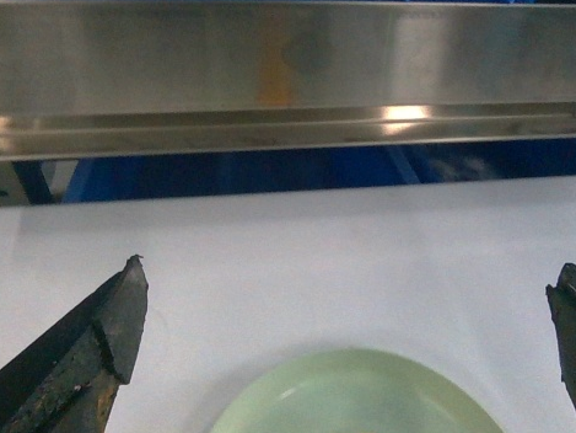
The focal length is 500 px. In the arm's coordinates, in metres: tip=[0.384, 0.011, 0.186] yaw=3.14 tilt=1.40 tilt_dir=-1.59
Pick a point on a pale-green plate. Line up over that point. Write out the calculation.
Pale-green plate: pixel (268, 418)
Spot straight below the gripper: below the picture
Error right in the picture ≈ -0.016 m
Error up in the picture ≈ 0.064 m
Picture right, in the arm's axes = (cos(yaw), sin(yaw)) = (cos(3.14), sin(3.14)) = (-1.000, 0.002)
Picture up, in the arm's axes = (-sin(yaw), cos(yaw)) = (-0.002, -1.000)
Move = error right * picture right + error up * picture up = -0.016 * (-1.000, 0.002) + 0.064 * (-0.002, -1.000) = (0.016, -0.064) m
New position = tip + move = (0.384, 0.011) + (0.016, -0.064) = (0.400, -0.053) m
Length of the move = sqrt(0.016^2 + (-0.064)^2) = 0.066 m
Lined up before the move (within 0.02 m)? 0.066 >= 0.02, so no
